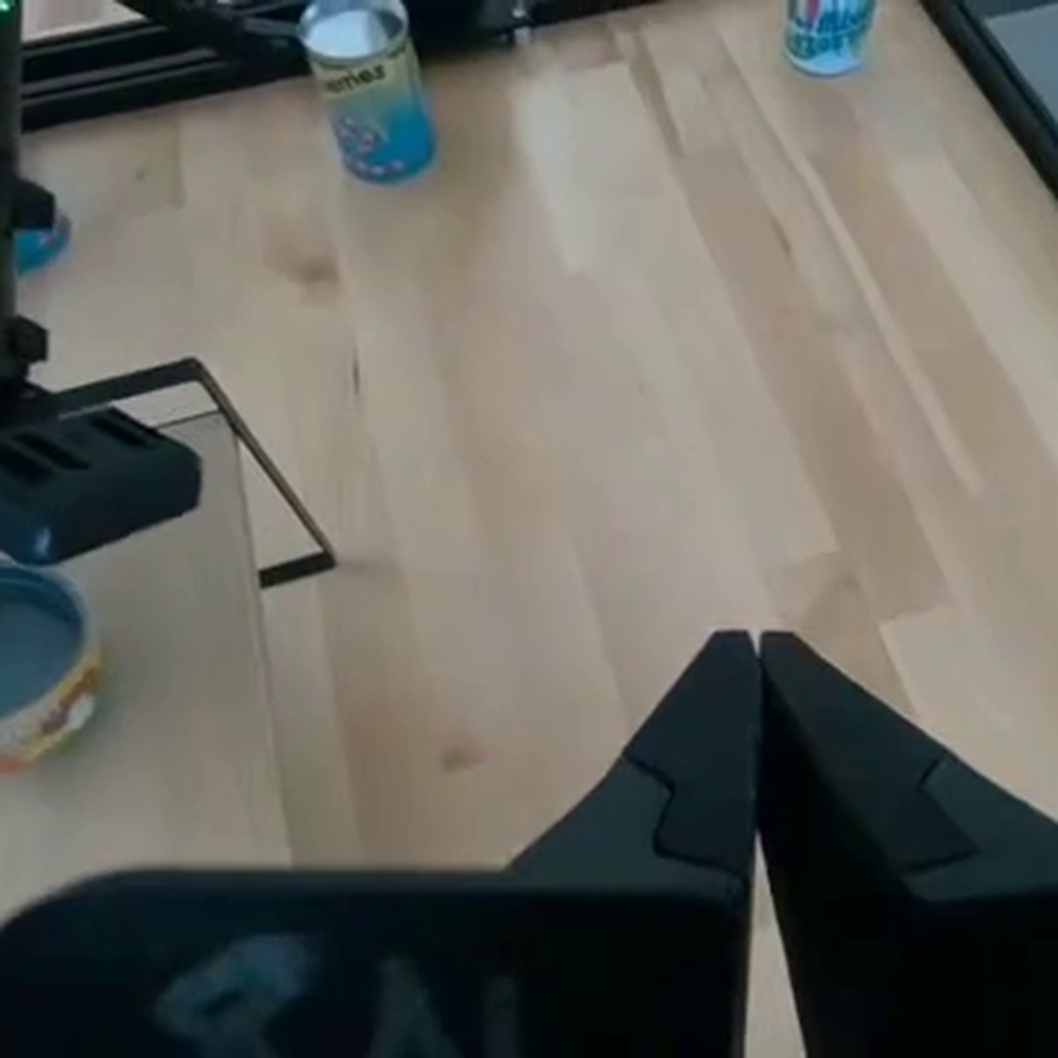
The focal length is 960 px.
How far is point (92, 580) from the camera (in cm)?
36.4
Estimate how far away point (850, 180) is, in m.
0.658
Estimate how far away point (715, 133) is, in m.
0.680
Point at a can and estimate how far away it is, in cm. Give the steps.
Position in the image: (362, 42)
Edge pixels: (325, 98), (419, 75)
Size in the image = √((419 - 325)² + (98 - 75)²) = 97 px
True size ≈ 6.1 cm
Distance from the camera = focal length × true size / size in the image = 960 × 6.1 / 97 = 60.4 cm
